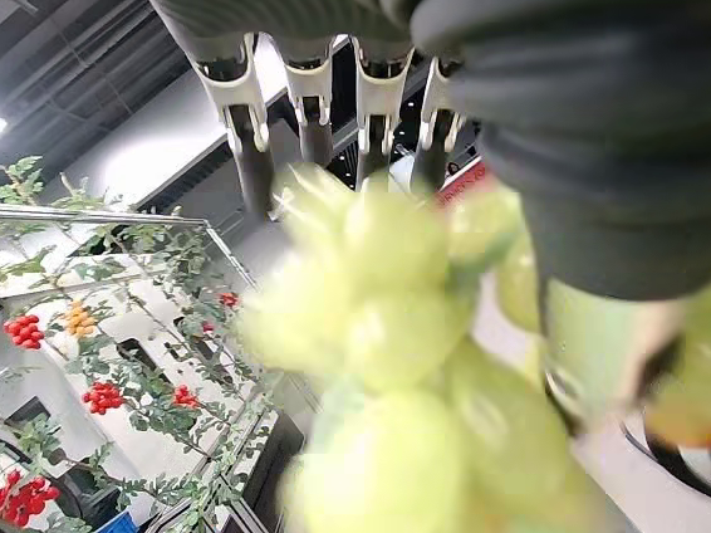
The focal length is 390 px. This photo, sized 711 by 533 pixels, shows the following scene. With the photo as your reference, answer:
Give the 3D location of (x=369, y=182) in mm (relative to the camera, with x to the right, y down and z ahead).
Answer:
(3, -19, 91)

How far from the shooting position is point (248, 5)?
7.5 cm

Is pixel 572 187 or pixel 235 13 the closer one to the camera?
pixel 572 187

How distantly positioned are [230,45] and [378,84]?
64mm

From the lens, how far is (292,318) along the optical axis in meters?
0.08

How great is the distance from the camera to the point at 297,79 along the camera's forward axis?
14.9 cm

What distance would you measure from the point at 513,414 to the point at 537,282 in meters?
0.03

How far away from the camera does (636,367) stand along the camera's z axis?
6.9 centimetres

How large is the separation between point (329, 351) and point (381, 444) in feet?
0.07

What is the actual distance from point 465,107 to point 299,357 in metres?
0.06

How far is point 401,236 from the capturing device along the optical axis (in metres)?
0.08

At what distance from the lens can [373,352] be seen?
7.9 centimetres

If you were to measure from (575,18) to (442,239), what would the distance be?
45mm

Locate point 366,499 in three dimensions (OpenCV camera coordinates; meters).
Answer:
(0.002, 0.044, 0.074)

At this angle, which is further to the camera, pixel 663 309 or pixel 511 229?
pixel 511 229

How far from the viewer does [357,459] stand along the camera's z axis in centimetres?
7.6

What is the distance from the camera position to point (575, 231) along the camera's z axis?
0.06 m

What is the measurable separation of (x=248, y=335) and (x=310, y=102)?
111 millimetres

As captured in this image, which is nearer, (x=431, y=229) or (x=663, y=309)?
(x=663, y=309)

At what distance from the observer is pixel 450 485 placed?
74 mm

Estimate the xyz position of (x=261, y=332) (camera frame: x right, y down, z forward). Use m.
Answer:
(-0.021, 0.015, 0.087)
